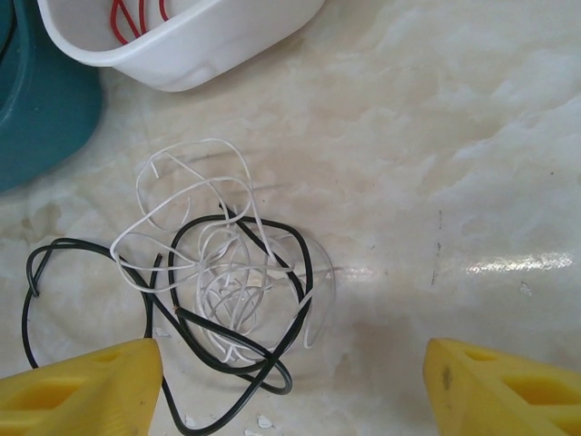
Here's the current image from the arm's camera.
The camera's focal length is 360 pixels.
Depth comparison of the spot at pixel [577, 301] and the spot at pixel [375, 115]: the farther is the spot at pixel [375, 115].
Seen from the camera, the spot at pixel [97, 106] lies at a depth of 9.5 inches.
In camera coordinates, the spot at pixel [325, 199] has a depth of 7.8 inches.
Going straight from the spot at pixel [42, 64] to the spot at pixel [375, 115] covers 7.3 inches.
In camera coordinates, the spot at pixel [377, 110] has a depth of 7.6 inches.
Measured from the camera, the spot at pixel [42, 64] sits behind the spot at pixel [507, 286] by 1.0 inches.
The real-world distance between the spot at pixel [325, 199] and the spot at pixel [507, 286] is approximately 3.9 inches.
